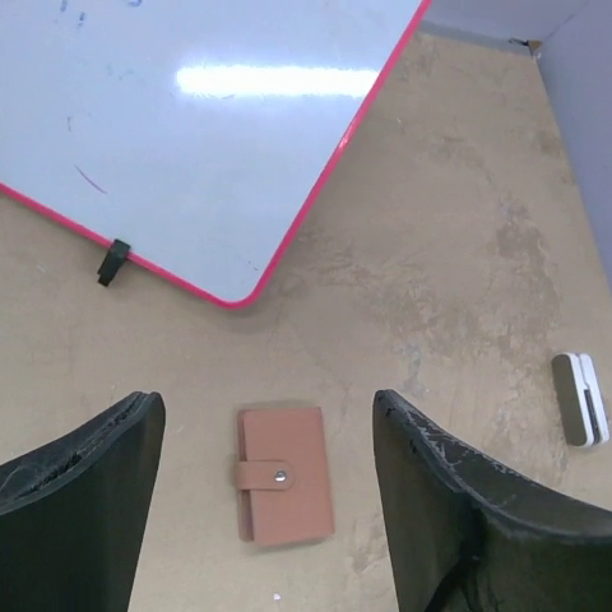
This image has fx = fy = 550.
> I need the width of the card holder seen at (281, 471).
7.9 cm.
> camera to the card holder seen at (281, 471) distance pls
44.1 cm.
